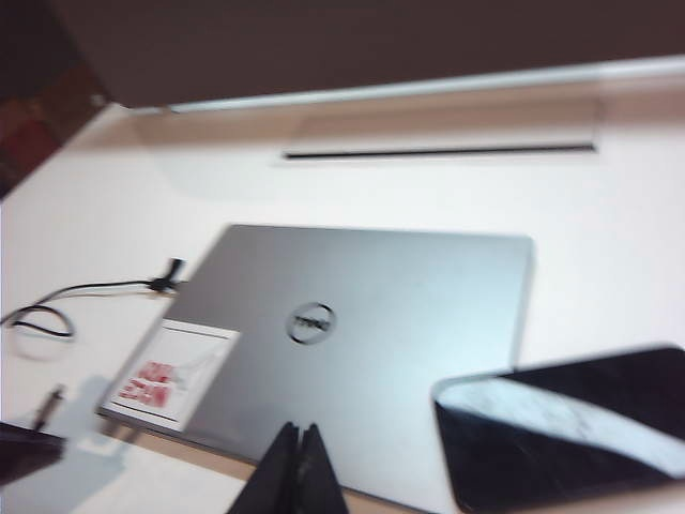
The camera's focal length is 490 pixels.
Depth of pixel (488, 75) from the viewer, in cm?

around 60.7cm

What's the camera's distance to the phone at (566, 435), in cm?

around 29.3cm

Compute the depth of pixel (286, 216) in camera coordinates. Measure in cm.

around 56.0cm

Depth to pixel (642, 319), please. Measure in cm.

around 34.8cm

